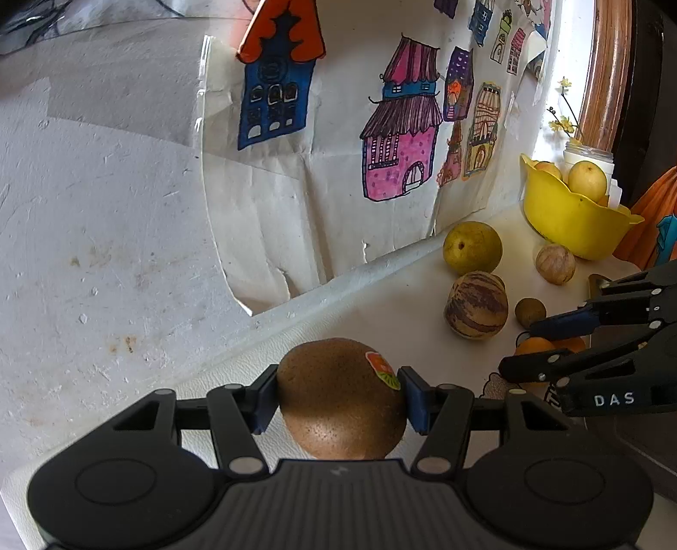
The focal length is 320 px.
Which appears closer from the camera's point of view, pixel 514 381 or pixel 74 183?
pixel 74 183

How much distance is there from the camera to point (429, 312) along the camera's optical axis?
0.784ft

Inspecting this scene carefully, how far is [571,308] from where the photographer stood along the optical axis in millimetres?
274

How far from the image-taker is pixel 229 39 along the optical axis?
9.4 cm

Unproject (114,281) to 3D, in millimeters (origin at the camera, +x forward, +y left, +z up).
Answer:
(113, 96, -1)

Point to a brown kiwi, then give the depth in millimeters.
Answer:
(341, 399), 112 millimeters

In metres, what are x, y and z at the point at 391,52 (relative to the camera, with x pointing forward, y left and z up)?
(0.147, -0.029, 0.126)

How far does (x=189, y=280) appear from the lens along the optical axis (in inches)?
5.59

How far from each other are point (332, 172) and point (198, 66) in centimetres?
9.2

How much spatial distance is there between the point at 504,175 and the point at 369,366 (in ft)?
1.326

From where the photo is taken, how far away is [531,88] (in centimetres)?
34.4

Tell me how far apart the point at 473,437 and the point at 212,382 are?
0.150 m

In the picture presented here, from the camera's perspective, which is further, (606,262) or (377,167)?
(606,262)

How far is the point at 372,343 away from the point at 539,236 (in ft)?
1.182

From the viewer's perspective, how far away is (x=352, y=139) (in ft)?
0.548

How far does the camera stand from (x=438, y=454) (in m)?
0.061

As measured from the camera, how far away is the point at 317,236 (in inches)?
6.59

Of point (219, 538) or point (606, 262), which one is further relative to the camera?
point (606, 262)
